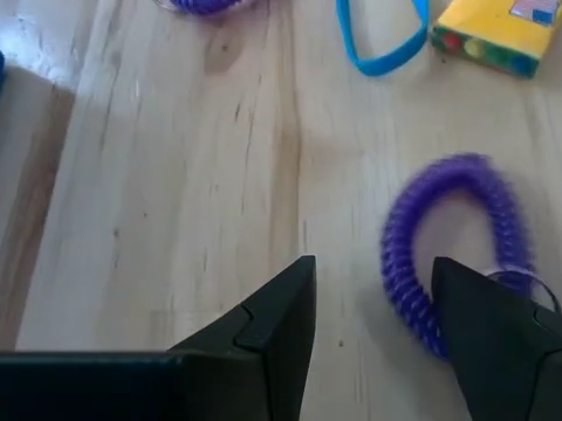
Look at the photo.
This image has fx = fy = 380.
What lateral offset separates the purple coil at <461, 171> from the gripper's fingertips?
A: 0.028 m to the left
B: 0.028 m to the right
B
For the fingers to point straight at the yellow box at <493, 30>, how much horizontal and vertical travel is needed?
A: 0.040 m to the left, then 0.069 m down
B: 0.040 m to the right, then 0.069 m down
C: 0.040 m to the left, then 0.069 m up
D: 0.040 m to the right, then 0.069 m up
D
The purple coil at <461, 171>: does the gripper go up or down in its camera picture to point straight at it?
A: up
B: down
A
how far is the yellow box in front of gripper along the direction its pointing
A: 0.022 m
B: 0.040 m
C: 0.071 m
B
